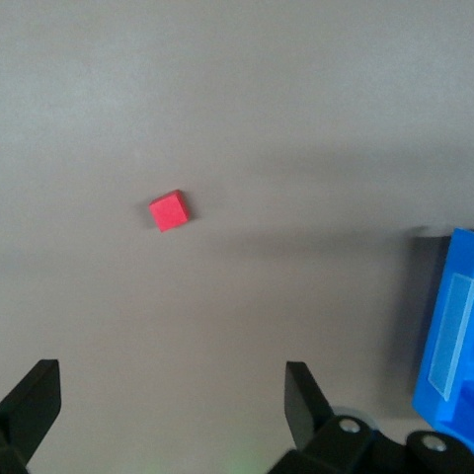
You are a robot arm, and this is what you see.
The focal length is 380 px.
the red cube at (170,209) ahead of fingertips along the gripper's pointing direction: 28 centimeters
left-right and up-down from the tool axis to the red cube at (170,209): left by 2 centimeters / up by 7 centimeters
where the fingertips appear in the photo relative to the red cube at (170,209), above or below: below
